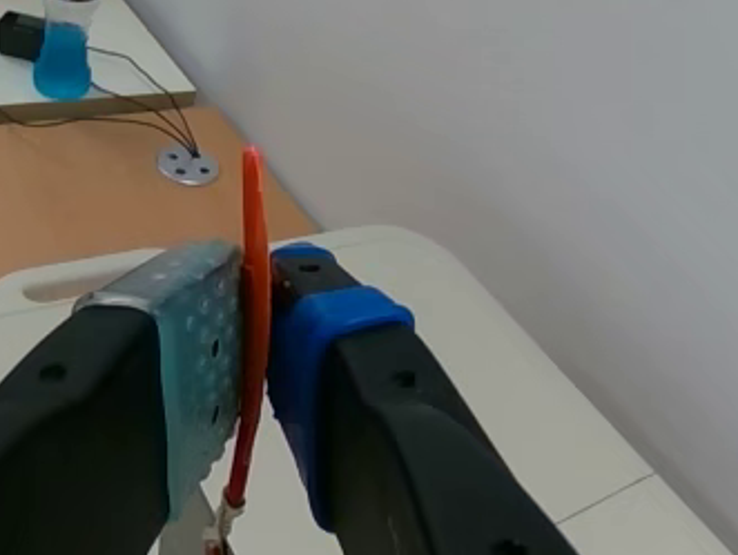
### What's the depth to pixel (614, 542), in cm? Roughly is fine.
Approximately 53 cm

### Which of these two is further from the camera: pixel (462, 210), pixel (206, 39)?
Pixel (206, 39)

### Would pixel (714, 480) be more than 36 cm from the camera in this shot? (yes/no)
Yes

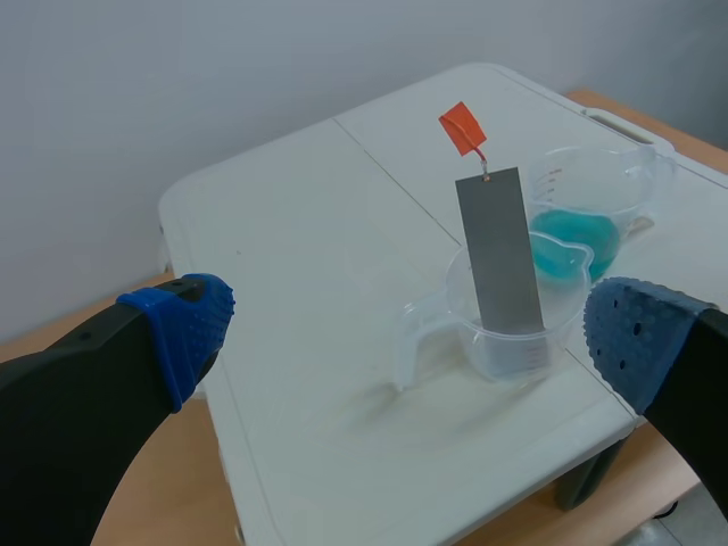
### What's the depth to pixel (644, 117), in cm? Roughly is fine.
Approximately 91 cm

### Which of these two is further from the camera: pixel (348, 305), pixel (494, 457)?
Pixel (348, 305)

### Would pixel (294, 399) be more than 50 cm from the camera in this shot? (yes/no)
No

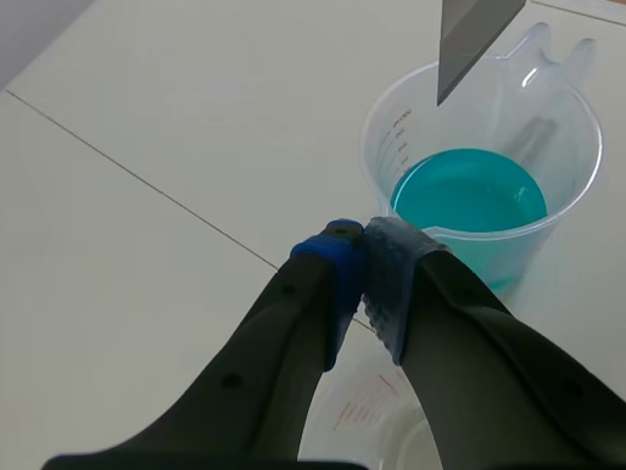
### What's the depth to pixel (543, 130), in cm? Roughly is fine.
Approximately 23 cm

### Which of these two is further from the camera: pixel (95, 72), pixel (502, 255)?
Pixel (95, 72)

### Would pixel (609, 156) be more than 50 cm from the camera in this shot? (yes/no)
No

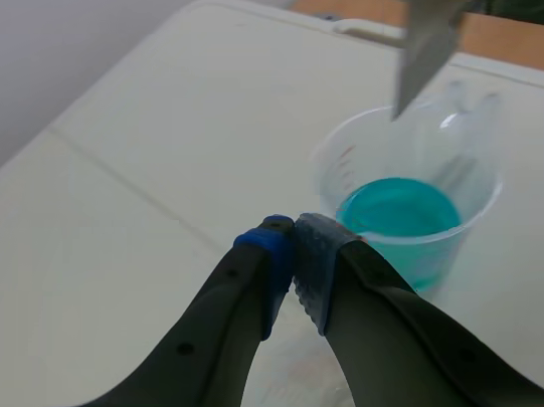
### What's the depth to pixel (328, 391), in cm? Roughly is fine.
Approximately 23 cm

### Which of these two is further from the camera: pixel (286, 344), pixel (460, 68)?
Pixel (460, 68)

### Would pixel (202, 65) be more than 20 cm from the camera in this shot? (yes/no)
Yes

